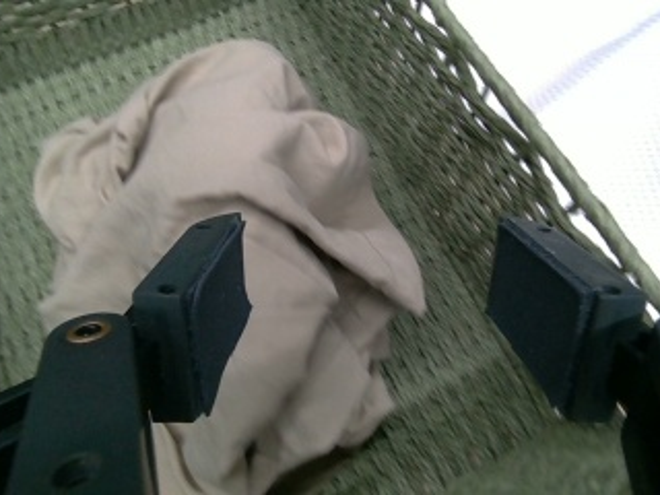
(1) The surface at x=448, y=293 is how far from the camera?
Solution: Roughly 9.8 in.
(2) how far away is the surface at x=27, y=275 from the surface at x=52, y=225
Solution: Roughly 1.5 in.
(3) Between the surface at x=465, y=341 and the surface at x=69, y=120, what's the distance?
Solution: Roughly 11.1 in.
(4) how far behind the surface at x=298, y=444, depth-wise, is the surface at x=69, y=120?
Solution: Roughly 3.8 in.
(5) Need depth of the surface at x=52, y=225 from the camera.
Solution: Roughly 9.7 in.
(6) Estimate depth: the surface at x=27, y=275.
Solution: Roughly 10.2 in.
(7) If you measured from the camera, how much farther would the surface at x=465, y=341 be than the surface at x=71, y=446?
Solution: Roughly 7.5 in.
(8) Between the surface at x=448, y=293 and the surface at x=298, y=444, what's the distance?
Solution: Roughly 4.5 in.
